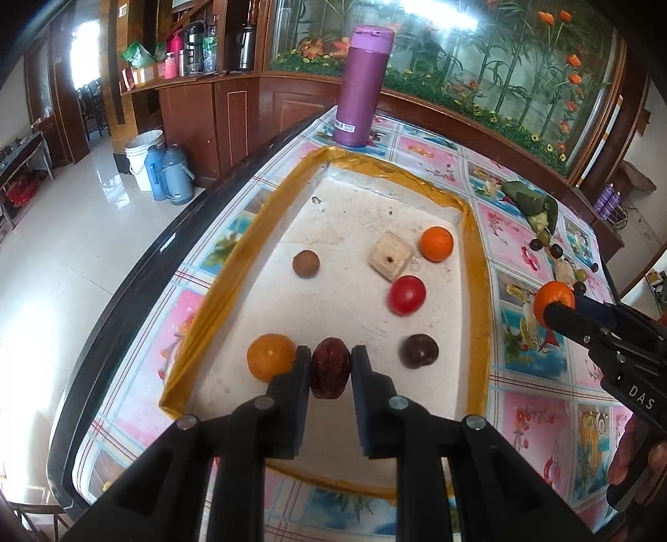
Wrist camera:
[request] Which way along the image's horizontal axis does the brown round fruit near (305, 264) need to go to meet the red tomato near (407, 295)? Reply with left or right.
[reply] Right
[request] which way does the brown round fruit near (305, 264) need to move to get to the dark plum? left or right?
[reply] Right
[request] To get the pale wooden block near (391, 255) to the purple flask, which way does it have to go in the frame: down or up?
[reply] Up
[request] To reach the dark plum in this image, which way should the pale wooden block near (391, 255) go vertically?
[reply] Down
[request] If the red tomato near (407, 295) had to go to where the pale wooden block near (391, 255) is, what would the move be in the camera's left/right, up/down and forward/back directions? Give it in meters. Round it.
[reply] 0.01 m to the left, 0.03 m up, 0.01 m forward
[request] Hey, quick question: would the brown round fruit near (305, 264) be too wide for the gripper if the fingers open to 0.044 m? Answer yes or no.
[reply] No
[request] Judging by depth from the camera, is the dark plum farther or closer than the dark red date?
[reply] Farther
